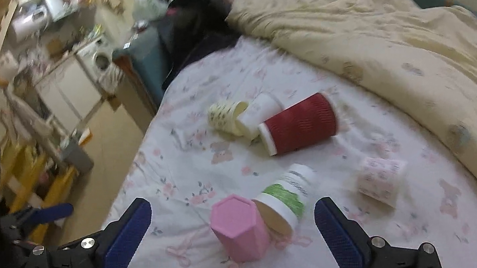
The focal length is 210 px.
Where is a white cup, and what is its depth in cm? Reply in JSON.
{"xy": [266, 106], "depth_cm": 37.3}
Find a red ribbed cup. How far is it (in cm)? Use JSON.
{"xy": [308, 122], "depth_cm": 31.8}
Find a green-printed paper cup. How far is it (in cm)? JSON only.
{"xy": [280, 203], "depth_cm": 22.9}
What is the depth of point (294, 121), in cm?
32.4
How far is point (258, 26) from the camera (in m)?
0.752
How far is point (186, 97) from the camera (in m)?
0.552
